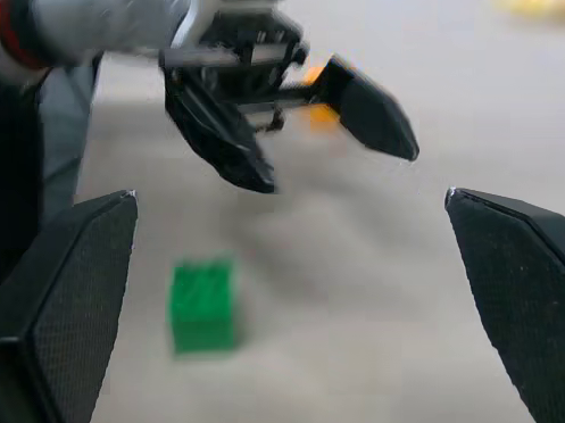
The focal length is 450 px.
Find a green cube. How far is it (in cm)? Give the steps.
Position in the image: (201, 307)
Edge pixels: (198, 263), (205, 351)
Span in the image = √((205 − 198)² + (351 − 263)²) = 88 px
Physical span ≈ 4.2 cm
Distance from the camera = focal length × physical span ÷ span in the image = 450 × 4.2 ÷ 88 = 21.5 cm
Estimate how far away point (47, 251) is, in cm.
6.9
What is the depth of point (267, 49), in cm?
24.9
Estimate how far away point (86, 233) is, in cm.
7.5
